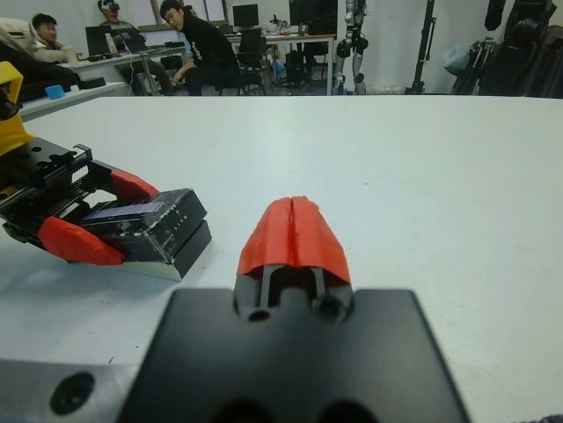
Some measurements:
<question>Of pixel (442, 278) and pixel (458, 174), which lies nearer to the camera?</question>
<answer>Pixel (442, 278)</answer>
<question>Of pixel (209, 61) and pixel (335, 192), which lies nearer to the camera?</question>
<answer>Pixel (335, 192)</answer>
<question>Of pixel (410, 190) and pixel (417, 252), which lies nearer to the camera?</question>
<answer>Pixel (417, 252)</answer>
